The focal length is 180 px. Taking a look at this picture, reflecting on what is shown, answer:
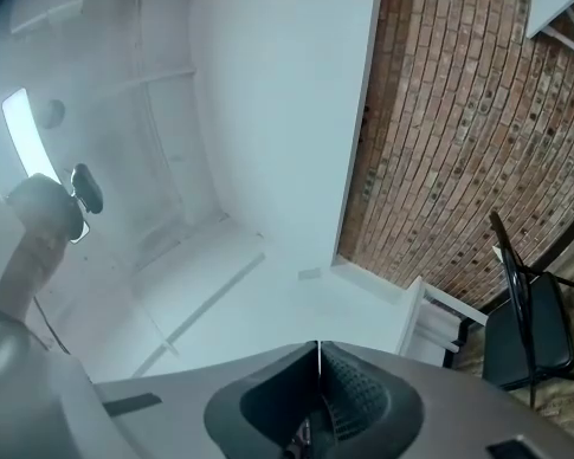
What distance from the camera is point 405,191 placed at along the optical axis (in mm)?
933

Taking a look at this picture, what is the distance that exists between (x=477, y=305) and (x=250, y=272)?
2.048 m

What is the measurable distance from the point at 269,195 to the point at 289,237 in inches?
17.48

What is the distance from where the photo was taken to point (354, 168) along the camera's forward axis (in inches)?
43.49

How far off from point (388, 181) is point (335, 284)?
959 millimetres

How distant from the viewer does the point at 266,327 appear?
1.316 meters

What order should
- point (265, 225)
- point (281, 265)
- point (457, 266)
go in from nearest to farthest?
point (457, 266) < point (281, 265) < point (265, 225)

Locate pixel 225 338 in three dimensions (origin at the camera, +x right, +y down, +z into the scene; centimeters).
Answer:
(-53.0, 86.4, 127.5)

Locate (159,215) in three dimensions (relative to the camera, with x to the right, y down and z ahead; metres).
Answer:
(-1.437, -0.183, 1.865)

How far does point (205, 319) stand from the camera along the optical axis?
141.0 centimetres

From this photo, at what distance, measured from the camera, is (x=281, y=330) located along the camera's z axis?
127.3 centimetres

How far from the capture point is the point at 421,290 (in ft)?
2.778

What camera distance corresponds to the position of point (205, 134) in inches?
70.33

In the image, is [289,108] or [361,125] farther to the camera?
[289,108]

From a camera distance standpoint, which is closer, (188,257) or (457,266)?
(457,266)

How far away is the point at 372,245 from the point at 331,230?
36.0cm

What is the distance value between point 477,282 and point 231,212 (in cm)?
262.8

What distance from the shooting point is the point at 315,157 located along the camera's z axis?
1.102 meters

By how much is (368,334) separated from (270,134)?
165.8 cm

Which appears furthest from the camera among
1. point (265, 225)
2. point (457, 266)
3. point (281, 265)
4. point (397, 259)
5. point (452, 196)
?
point (265, 225)

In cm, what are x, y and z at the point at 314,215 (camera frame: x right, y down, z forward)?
(21.0, -10.8, 138.1)

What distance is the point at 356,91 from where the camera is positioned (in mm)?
733

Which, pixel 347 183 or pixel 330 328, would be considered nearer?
pixel 347 183
